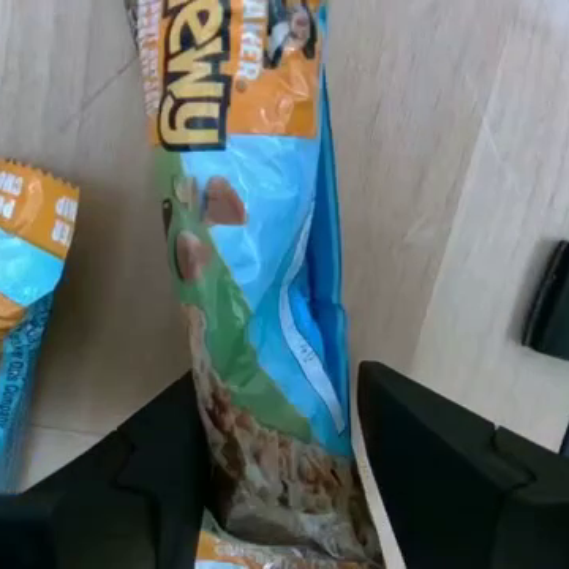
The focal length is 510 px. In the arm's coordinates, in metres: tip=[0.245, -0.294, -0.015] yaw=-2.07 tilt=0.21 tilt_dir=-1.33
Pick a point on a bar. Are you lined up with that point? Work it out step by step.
Bar: pixel (271, 460)
Where the gripper would land: (282, 379)
Offset right in the picture ≈ -0.010 m
Offset up in the picture ≈ 0.001 m
Picture right, in the arm's axes = (cos(yaw), sin(yaw)) = (cos(-2.07), sin(-2.07)) = (-0.479, -0.878)
Picture up, in the arm's axes = (-sin(yaw), cos(yaw)) = (0.878, -0.479)
Move = offset right · picture right + offset up · picture up = -0.010 · (-0.479, -0.878) + 0.001 · (0.878, -0.479) = (0.006, 0.008) m
New position = tip + move = (0.245, -0.294) + (0.006, 0.008) = (0.251, -0.286) m
Distance to move = √(0.006² + 0.008²) = 0.010 m
Lined up (within 0.02 m)? 0.010 < 0.02, so yes
